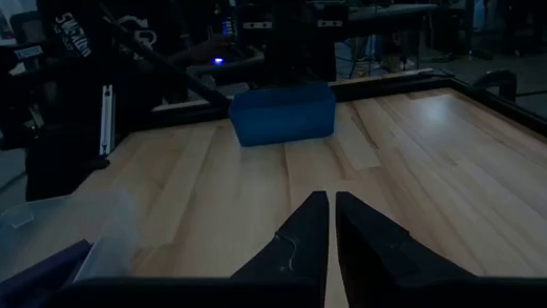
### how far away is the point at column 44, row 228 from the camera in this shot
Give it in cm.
45.1 cm

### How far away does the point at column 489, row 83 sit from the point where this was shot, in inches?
25.2 in

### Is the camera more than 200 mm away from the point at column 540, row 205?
Yes

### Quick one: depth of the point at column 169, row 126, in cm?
77.2 cm

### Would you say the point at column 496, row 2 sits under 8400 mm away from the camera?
Yes

